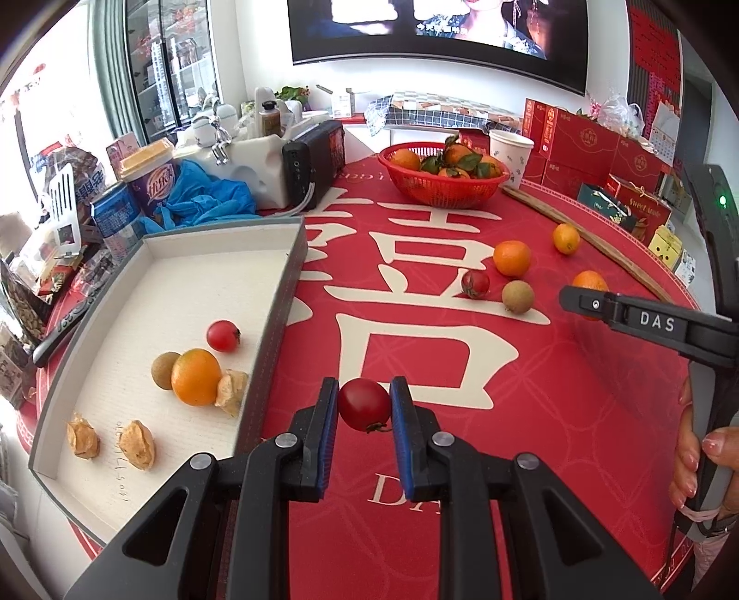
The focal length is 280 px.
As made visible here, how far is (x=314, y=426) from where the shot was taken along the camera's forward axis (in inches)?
3.26

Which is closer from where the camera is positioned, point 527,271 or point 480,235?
point 527,271

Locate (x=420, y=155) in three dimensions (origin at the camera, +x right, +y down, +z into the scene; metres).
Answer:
(0.088, -0.242, 0.373)

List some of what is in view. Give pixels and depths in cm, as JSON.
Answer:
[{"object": "tray", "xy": [273, 323], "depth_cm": 17.2}, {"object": "cherry tomato", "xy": [364, 404], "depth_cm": 10.5}, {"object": "longan", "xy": [164, 369], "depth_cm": 15.0}, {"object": "round table", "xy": [570, 438], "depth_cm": 13.2}, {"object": "orange", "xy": [196, 376], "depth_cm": 14.3}]

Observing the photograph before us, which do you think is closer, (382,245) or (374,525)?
(374,525)

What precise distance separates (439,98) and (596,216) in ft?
4.762

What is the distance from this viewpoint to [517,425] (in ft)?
0.473

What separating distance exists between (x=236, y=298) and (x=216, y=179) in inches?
7.49

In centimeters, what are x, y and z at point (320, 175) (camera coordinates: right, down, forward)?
(-5.1, -17.0, 31.1)

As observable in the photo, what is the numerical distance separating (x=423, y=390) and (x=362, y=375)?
3.9cm

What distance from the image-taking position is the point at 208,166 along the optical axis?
0.918ft

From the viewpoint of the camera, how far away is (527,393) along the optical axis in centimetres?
15.7

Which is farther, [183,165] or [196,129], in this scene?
[183,165]

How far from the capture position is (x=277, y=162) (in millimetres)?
279

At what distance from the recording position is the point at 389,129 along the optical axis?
51.68 inches

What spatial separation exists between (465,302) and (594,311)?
0.101 metres

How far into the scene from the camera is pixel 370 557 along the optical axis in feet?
0.337

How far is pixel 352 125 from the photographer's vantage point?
4.408 ft
